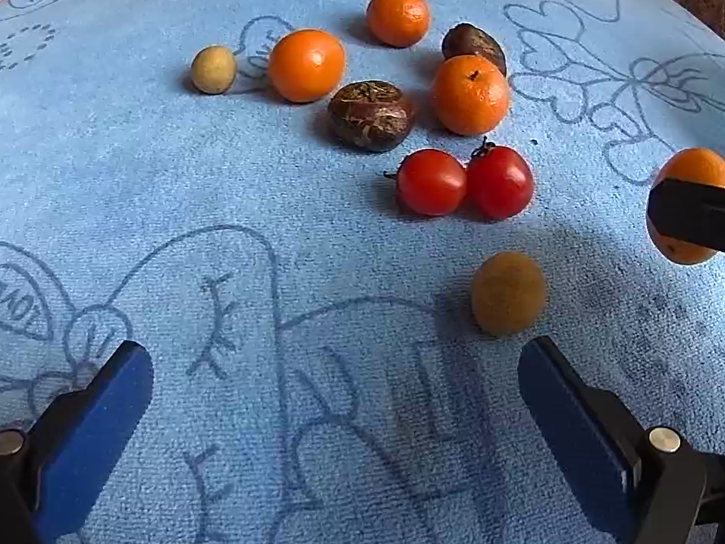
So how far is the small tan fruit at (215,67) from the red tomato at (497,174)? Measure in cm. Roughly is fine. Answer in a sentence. A string stretched from the small tan fruit at (215,67) to the red tomato at (497,174) would measure 15 cm.
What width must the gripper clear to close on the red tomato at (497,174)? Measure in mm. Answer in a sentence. The red tomato at (497,174) measures 30 mm across.
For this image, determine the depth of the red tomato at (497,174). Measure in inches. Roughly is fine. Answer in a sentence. Looking through the camera, the red tomato at (497,174) is about 7 in away.
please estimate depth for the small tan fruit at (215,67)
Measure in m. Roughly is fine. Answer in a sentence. Looking through the camera, the small tan fruit at (215,67) is about 0.23 m away.
